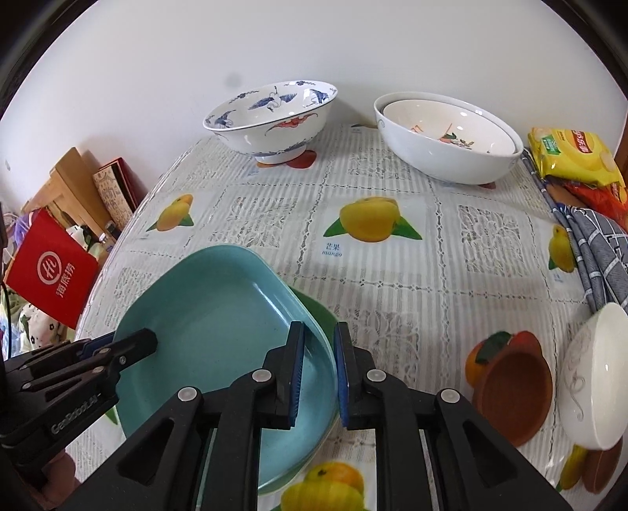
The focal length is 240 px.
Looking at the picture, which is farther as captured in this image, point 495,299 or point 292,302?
point 495,299

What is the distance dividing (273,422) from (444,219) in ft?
0.731

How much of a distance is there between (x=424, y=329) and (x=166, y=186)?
0.398 meters

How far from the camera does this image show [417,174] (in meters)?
0.261

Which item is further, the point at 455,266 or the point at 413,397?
the point at 455,266

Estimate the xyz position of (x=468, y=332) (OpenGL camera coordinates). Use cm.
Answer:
(11.5, -4.9, -15.5)

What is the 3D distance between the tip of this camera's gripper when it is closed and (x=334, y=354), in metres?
0.031

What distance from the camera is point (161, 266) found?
0.738 feet

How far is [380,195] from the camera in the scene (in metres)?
0.242

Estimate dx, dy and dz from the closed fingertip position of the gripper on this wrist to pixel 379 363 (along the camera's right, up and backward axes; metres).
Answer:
(0.040, -0.029, -0.025)

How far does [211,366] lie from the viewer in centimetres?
13.7

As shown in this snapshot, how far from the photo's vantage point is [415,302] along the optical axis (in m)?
0.175

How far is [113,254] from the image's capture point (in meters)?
0.254

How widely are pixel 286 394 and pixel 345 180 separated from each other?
0.241 meters

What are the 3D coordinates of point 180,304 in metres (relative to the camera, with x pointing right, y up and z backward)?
(-0.100, -0.027, -0.154)

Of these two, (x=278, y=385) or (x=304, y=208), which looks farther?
(x=304, y=208)

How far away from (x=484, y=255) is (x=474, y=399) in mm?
136

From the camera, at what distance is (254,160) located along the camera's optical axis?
31.5 cm

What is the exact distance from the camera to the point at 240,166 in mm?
310

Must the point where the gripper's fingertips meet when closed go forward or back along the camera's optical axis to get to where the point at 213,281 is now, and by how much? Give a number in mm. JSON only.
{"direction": "forward", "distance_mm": 27}

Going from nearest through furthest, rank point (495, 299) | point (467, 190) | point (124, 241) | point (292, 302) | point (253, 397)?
point (253, 397), point (292, 302), point (495, 299), point (467, 190), point (124, 241)

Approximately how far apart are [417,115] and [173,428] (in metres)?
0.403

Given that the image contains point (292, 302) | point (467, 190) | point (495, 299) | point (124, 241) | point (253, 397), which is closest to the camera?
point (253, 397)

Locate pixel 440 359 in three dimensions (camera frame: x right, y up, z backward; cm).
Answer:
(8.7, -6.5, -14.9)

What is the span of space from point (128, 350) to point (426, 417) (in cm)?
16.4

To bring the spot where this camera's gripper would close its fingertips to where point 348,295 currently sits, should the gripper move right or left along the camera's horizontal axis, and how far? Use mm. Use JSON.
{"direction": "right", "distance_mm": 22}

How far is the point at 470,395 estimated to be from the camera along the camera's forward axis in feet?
0.426
